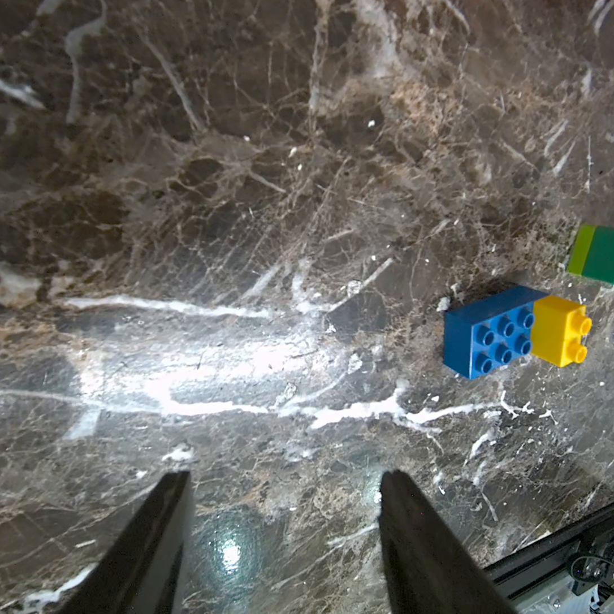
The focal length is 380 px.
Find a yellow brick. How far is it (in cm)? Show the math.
Location: (562, 325)
Opposite edges: (554, 364), (565, 299)
Apparent size = sqrt((565 - 554)**2 + (364 - 299)**2) = 66 px
Actual size ~ 3.5 cm
Depth = focal length * actual size / apparent size = 380 * 3.5 / 66 = 20.2 cm
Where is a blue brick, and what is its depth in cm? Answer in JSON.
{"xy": [487, 329], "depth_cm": 20.1}
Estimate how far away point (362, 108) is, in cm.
16.4
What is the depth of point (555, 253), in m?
0.248
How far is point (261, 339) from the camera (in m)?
0.170
